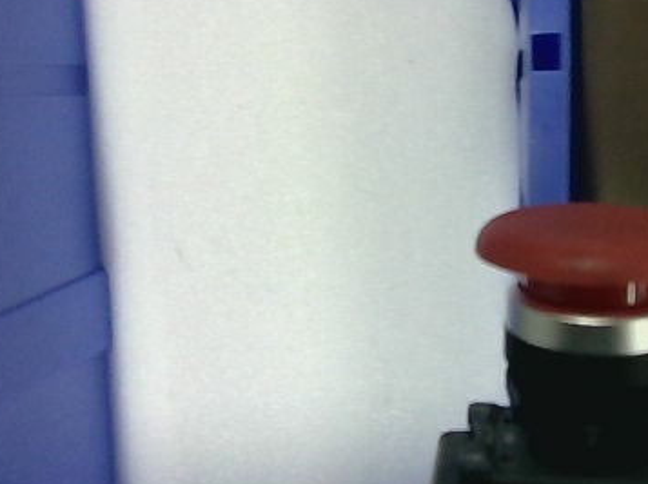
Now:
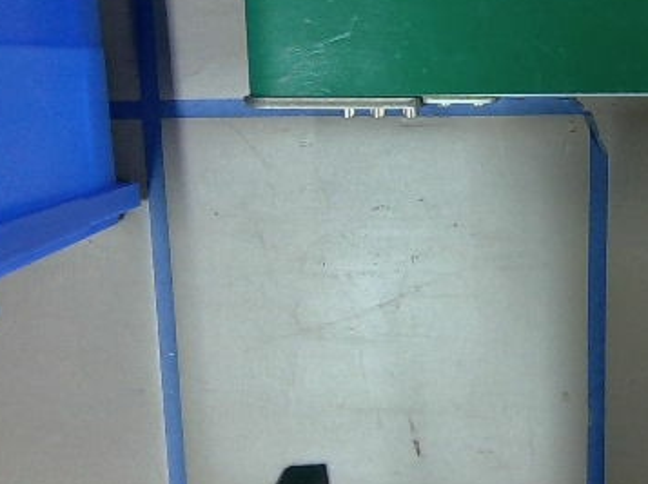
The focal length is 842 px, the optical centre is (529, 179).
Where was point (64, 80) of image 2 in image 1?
hidden
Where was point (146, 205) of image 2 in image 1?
out of view
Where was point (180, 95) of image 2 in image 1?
hidden
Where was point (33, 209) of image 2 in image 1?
out of view
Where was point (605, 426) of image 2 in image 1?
out of view
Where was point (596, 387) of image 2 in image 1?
out of view
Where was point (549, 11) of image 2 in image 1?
out of view
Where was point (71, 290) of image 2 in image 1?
out of view
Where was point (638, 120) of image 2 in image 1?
out of view
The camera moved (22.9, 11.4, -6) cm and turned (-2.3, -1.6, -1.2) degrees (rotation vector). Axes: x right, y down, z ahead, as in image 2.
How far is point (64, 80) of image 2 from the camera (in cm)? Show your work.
In image 1: hidden, so can't triangulate
Depth ≈ 40.0 cm
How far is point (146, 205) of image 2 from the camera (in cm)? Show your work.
In image 1: out of view, so can't triangulate
Depth ≈ 45.5 cm
